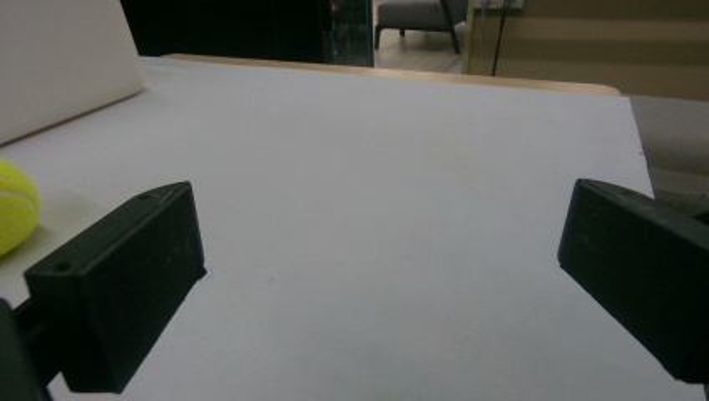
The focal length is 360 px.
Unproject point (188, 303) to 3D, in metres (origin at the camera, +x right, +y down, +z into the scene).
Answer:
(-0.082, 0.051, 0.179)

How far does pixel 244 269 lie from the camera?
195 millimetres

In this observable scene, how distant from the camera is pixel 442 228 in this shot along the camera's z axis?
211 mm

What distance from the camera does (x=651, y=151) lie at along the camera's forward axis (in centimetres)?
156.9

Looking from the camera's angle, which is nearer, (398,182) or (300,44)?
(398,182)

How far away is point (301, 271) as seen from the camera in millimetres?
190

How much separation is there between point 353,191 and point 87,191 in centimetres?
20.6

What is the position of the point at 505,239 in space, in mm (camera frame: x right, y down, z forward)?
(83, 22, 198)

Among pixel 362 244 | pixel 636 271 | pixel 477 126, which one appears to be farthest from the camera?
pixel 477 126

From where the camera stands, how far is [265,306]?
0.174 metres

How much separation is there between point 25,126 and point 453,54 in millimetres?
3148

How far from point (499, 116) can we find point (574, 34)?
1.387 meters

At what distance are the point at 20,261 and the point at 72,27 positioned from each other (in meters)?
0.291

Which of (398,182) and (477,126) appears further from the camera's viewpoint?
(477,126)

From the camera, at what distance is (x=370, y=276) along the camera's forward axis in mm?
184

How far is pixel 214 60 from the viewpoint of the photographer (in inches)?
26.05

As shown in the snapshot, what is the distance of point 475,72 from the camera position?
154.7 centimetres

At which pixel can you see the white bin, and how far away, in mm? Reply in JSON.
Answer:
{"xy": [57, 64], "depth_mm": 376}

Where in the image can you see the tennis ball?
(15, 206)
